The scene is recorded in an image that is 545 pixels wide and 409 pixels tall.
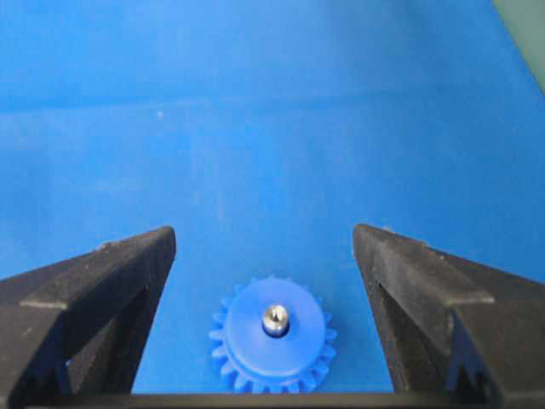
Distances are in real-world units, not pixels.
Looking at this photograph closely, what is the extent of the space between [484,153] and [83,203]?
267 millimetres

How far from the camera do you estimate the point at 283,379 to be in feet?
0.835

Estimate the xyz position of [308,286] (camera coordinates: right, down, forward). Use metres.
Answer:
(0.023, 0.043, 0.320)

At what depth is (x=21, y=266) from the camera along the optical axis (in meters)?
0.316

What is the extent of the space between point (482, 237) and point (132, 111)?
245mm

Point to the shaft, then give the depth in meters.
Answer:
(274, 319), 0.258 meters

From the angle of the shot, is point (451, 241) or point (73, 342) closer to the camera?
point (73, 342)

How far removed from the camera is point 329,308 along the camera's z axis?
314 mm

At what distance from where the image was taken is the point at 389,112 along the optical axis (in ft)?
1.290

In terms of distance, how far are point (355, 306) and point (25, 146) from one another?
23.2 cm

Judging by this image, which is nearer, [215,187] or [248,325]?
[248,325]

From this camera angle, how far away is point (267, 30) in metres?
0.430

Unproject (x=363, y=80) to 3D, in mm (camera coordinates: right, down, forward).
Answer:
(69, -97, 408)

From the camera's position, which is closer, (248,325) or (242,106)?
(248,325)

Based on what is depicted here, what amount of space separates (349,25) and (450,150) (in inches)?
5.35

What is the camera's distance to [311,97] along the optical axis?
0.396 meters

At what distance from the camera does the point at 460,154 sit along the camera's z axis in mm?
378

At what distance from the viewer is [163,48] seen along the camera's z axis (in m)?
0.413
